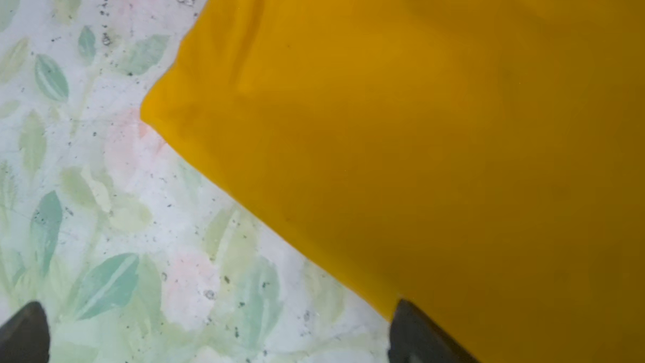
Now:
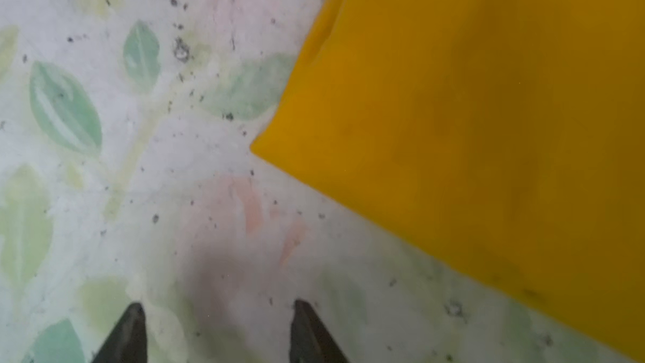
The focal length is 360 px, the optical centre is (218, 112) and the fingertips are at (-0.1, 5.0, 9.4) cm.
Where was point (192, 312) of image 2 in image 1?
[112, 183]
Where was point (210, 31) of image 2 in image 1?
[120, 26]
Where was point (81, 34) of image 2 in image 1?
[58, 36]
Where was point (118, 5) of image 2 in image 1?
[75, 18]
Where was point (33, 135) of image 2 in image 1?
[37, 94]
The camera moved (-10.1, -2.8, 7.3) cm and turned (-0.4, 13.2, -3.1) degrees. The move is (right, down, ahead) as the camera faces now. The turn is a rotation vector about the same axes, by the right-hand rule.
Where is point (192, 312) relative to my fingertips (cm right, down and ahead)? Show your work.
In image 1: (112, 183)
Lens distortion: small
Without the rotation = (112, 183) rotated by (0.4, -13.2, 3.1) degrees = (9, 179)
Shift in x = 9 − 192 = -183 px
Pixels from centre = 9 − 218 = -209 px
Depth = (focal length × move right − pixels from centre × move ahead) / shift = (360 × (-10.1) − (-209) × 7.3) / (-183) = (-3636 − (-1525.7)) / (-183) = -2110.3 / (-183) = 11.5 cm
Right of the camera ≈ -0.8 cm
Down from the camera ≈ 5.9 cm
From the fingertips = (right, down, depth) − fingertips = (-0.8, 5.9, 11.5) − (-0.1, 5.0, 9.4) = (-0.7, 0.9, 2.1) cm
Between the fingers? maybe
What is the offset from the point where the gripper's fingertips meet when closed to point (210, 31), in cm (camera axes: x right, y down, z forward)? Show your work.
In image 1: (120, 26)
Lens distortion: small
Without the rotation = (120, 26) rotated by (0.4, -13.2, 3.1) degrees = (28, 7)
Shift in x = 28 − 210 = -182 px
Pixels from centre = 28 − 218 = -190 px
Depth = (focal length × move right − pixels from centre × move ahead) / shift = (360 × (-10.1) − (-190) × 7.3) / (-182) = (-3636 − (-1387)) / (-182) = -2249 / (-182) = 12.4 cm
Right of the camera ≈ -0.3 cm
Down from the camera ≈ -2.6 cm
From the fingertips = (right, down, depth) − fingertips = (-0.3, -2.6, 12.4) − (-0.1, 5.0, 9.4) = (-0.2, -7.6, 3.0) cm
Between the fingers? no
